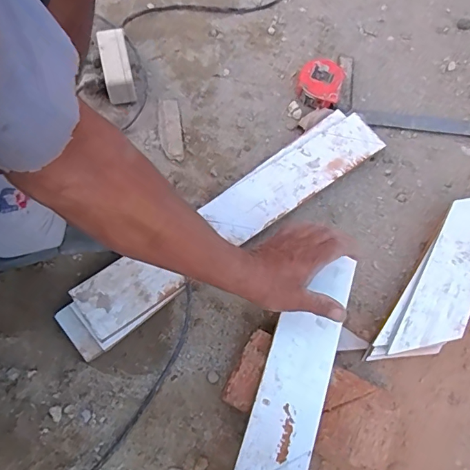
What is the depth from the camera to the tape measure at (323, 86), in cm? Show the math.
Edge pixels: (319, 58), (319, 109)
True span across the line of sight ≈ 8.4 cm
Span in the image = 109 - 58 = 51 px
Focal length ≈ 430 px
Depth = focal length × true span / span in the image = 430 × 8.4 / 51 = 70.8 cm
